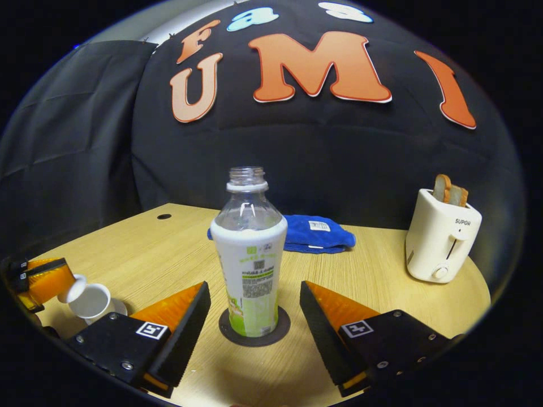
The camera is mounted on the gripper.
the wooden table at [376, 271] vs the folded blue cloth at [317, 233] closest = The wooden table
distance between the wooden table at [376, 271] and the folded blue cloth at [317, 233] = 173 millimetres
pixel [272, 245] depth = 126 millimetres
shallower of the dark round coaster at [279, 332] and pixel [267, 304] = Pixel [267, 304]
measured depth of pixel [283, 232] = 134 millimetres
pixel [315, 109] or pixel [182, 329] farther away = Pixel [315, 109]
